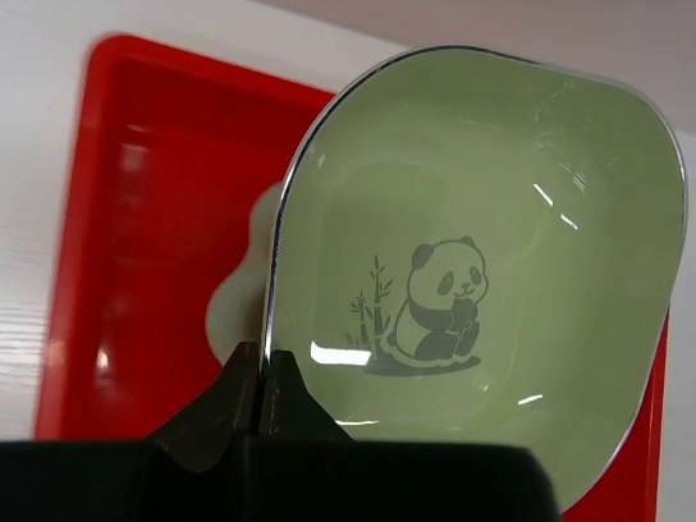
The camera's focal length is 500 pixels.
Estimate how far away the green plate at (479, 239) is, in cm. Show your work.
True span ≈ 13.4 cm
Edges: (281, 207), (664, 316)
Span in the image = √((664 - 281)² + (316 - 207)²) = 398 px
Depth = focal length · true span / span in the image = 500 · 13.4 / 398 = 16.8 cm
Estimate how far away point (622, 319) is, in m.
0.175
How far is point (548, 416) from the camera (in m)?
0.184
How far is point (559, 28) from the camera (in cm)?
37.0
